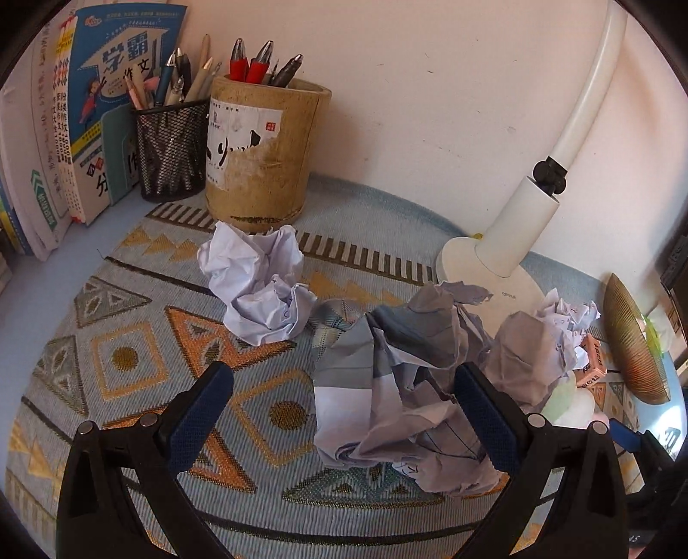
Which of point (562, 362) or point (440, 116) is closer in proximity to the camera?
point (562, 362)

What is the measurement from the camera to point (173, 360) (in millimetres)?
124

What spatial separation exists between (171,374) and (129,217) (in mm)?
169

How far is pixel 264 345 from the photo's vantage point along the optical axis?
0.15 metres

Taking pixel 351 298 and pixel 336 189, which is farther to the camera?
pixel 336 189

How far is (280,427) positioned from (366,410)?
57 mm

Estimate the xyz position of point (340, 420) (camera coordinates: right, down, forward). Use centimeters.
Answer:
(0.0, 4.9, 9.0)

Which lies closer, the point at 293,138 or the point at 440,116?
the point at 293,138

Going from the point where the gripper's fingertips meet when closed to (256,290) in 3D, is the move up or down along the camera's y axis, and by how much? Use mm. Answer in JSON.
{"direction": "up", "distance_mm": 33}

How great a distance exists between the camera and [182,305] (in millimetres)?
149

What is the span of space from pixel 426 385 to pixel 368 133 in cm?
24.2

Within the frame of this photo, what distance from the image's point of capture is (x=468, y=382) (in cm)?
8.7

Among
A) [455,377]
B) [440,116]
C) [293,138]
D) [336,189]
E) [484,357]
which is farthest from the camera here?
[336,189]

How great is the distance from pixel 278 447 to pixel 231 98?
0.21 meters

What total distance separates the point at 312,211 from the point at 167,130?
0.554ft

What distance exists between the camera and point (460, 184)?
26.2 centimetres

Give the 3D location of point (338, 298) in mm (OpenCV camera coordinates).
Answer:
(-2, 8, 187)

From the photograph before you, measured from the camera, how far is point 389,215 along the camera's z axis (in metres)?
0.29

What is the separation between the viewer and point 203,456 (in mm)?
96

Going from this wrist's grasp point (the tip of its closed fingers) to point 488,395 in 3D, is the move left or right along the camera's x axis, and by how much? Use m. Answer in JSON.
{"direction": "right", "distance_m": 0.051}

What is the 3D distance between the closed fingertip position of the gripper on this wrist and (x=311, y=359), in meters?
0.03

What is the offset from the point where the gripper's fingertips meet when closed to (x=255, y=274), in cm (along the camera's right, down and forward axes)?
(-4.4, -4.1, 0.1)

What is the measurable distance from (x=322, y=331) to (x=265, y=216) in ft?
0.36

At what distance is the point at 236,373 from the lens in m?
0.13

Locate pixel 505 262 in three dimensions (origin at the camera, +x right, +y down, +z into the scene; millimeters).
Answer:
(165, -25, 231)

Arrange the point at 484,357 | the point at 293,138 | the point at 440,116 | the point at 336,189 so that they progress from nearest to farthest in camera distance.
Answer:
the point at 484,357
the point at 293,138
the point at 440,116
the point at 336,189

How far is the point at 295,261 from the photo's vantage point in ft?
0.50
